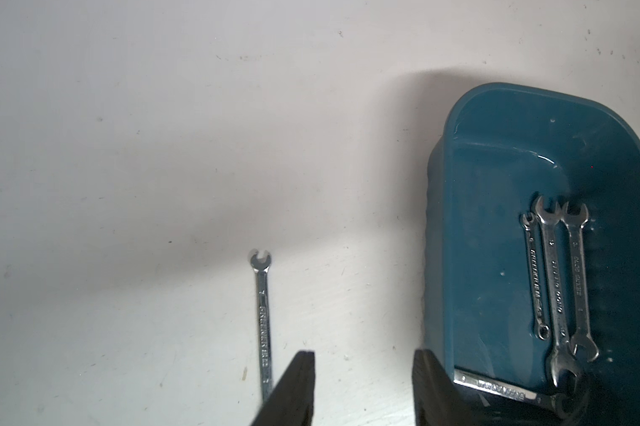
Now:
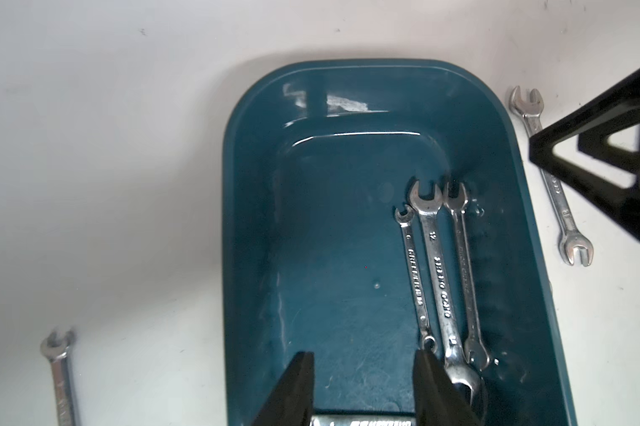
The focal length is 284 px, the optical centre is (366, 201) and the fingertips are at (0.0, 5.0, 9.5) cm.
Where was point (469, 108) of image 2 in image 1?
[607, 143]
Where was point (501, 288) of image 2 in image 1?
[614, 295]
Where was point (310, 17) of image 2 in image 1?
[463, 47]
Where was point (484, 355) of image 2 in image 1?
[593, 349]
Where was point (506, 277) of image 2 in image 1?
[620, 287]
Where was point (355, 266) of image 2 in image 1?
[486, 253]
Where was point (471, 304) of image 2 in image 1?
[582, 305]
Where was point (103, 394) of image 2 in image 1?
[287, 310]
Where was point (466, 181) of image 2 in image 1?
[587, 203]
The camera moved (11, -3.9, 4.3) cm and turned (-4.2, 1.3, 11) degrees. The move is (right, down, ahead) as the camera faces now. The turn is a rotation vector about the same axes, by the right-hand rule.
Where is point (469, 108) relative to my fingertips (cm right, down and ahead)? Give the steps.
Match in image 1: (607, 143)
Lens distortion: small
Corrected for the turn = (607, 143) rotated by (4.2, -1.3, -11) degrees = (584, 77)
Disparity in x = 584 - 469 = 115 px
Pixels from centre = 584 - 366 = 218 px
Depth = (focal length * move right - pixels from centre * move ahead) / disparity = (284 * 11 - 218 * 4.3) / 115 = (3124 - 937.4) / 115 = 2186.6 / 115 = 19.0 cm
Right of the camera ≈ 6.9 cm
Down from the camera ≈ -5.9 cm
From the fingertips = (right, down, depth) - fingertips = (6.9, -5.9, 19.0) - (0.0, 5.0, 9.5) = (6.9, -10.9, 9.5) cm
Between the fingers? no
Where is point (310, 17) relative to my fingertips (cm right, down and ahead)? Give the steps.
Match in image 1: (463, 47)
Lens distortion: small
Corrected for the turn = (463, 47) rotated by (4.2, -1.3, -11) degrees = (426, 4)
Disparity in x = 426 - 310 = 116 px
Pixels from centre = 426 - 366 = 60 px
Depth = (focal length * move right - pixels from centre * move ahead) / disparity = (284 * 11 - 60 * 4.3) / 116 = (3124 - 258) / 116 = 2866 / 116 = 24.7 cm
Right of the camera ≈ -4.9 cm
Down from the camera ≈ -15.1 cm
From the fingertips = (right, down, depth) - fingertips = (-4.9, -15.1, 24.7) - (0.0, 5.0, 9.5) = (-4.9, -20.1, 15.2) cm
Between the fingers? no
